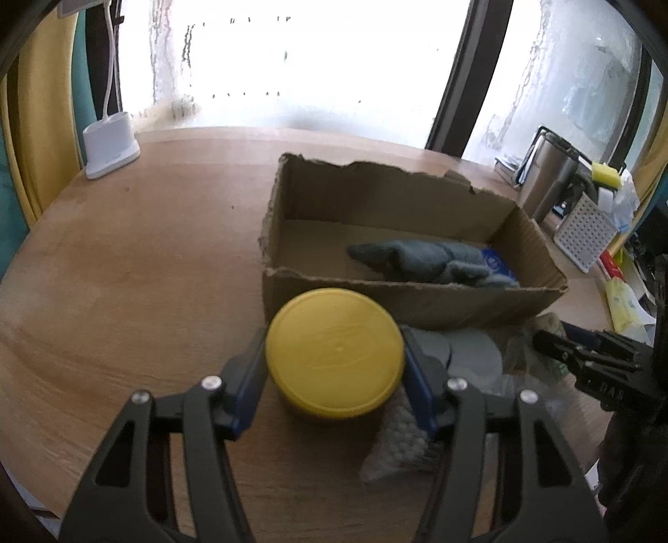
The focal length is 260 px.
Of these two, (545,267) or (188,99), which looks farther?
(188,99)

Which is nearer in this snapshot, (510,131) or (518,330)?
(518,330)

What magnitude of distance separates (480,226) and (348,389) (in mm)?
253

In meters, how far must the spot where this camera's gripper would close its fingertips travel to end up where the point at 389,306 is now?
0.035

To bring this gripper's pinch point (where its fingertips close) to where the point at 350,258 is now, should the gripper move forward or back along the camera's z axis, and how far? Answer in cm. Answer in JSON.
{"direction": "forward", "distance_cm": 9.2}

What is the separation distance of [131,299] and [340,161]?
320 mm

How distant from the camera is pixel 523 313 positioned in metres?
0.174

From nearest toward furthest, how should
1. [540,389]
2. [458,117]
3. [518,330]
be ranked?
[540,389] → [518,330] → [458,117]

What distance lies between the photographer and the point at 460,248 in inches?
7.71

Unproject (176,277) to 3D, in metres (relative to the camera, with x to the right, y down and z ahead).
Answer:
(-0.127, 0.005, 0.179)

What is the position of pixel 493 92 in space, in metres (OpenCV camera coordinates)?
(0.357, -0.402, 0.392)

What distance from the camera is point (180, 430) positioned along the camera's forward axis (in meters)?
0.061

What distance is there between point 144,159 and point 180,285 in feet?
0.916

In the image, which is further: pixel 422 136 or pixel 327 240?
pixel 422 136

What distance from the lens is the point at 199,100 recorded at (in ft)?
1.285

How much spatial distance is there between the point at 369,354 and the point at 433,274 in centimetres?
10.0

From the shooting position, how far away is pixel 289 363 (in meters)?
0.093

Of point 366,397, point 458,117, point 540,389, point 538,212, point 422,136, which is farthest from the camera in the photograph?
point 422,136

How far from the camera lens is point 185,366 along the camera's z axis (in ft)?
0.453

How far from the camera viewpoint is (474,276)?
137 millimetres

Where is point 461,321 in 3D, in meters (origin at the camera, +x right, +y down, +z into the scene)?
(0.091, 0.036, 0.166)

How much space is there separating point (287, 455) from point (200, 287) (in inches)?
5.28

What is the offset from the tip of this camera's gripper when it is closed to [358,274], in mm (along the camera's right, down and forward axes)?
(20, -32, 81)

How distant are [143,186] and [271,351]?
0.988 ft

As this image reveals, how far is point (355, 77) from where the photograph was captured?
406mm

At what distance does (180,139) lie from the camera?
0.347 metres

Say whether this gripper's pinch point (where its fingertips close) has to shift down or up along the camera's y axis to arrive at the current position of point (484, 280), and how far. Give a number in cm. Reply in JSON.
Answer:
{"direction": "up", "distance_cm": 2.9}
